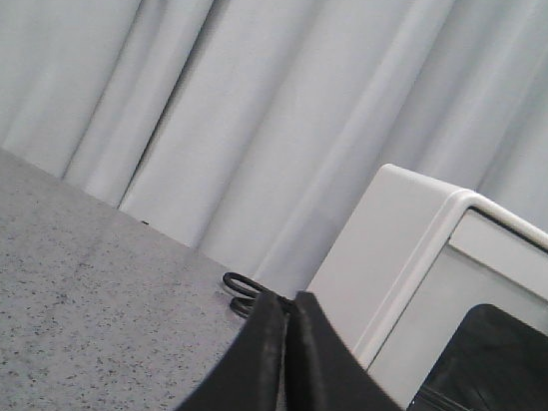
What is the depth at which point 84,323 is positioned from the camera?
35.3cm

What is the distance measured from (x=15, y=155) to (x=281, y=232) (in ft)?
1.08

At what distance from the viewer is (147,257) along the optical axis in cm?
51.4

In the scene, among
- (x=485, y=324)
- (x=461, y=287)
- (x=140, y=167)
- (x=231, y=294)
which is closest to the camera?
(x=461, y=287)

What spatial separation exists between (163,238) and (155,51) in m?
0.22

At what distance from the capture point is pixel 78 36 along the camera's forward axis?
565 millimetres

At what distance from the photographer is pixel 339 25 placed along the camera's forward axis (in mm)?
586

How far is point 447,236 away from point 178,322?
24.8 cm

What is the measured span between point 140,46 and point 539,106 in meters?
0.50

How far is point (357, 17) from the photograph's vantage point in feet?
1.92

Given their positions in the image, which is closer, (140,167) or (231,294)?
(231,294)

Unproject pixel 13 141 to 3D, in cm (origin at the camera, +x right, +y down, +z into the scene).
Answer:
(-30.7, -7.6, 59.2)

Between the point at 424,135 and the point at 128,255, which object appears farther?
the point at 424,135

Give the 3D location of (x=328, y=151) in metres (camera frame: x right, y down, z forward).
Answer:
(0.067, -0.066, 0.594)

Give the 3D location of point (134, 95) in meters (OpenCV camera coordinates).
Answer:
(-0.163, -0.129, 0.579)

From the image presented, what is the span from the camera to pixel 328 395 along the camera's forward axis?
0.07 metres

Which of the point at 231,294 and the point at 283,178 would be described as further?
the point at 283,178

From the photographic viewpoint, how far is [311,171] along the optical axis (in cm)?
60.9

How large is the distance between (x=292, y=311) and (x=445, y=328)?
8.28 inches

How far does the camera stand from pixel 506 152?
638mm

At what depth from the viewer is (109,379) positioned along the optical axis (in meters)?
0.31

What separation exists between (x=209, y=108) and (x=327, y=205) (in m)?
0.19

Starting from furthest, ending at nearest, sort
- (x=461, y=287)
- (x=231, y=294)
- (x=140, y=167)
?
(x=140, y=167) > (x=231, y=294) > (x=461, y=287)
